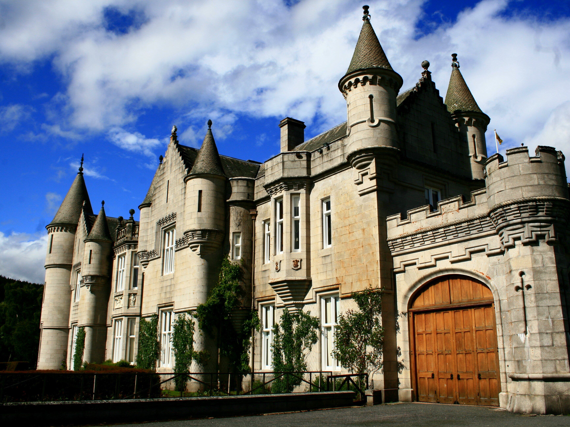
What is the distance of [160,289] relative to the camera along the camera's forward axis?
25955mm

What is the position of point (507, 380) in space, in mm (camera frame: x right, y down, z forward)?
(5652, 4249, 12667)

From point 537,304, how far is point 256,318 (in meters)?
11.6

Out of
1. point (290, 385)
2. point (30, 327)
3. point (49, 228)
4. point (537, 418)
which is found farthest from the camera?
point (30, 327)

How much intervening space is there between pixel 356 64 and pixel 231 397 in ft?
40.0

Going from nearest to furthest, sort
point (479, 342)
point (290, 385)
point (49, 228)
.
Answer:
1. point (479, 342)
2. point (290, 385)
3. point (49, 228)

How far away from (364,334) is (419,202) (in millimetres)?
5333

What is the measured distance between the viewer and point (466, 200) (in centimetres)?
1963

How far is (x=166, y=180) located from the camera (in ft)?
90.8

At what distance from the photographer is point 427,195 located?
61.5 feet

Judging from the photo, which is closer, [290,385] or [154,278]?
[290,385]

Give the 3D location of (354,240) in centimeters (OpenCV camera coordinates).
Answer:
(237, 93, 1707)

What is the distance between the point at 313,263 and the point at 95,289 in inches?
842

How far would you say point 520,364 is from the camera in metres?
12.0

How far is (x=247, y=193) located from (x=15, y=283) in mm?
46094

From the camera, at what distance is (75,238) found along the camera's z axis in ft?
134

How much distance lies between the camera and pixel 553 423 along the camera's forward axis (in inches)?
387

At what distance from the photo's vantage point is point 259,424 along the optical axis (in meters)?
10.6

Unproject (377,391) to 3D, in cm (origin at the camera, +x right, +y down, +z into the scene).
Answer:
(274, 528, 1484)

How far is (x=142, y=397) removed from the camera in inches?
575

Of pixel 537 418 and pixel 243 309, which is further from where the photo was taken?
pixel 243 309

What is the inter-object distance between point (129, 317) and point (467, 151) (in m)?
21.1

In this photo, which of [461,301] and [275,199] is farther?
[275,199]
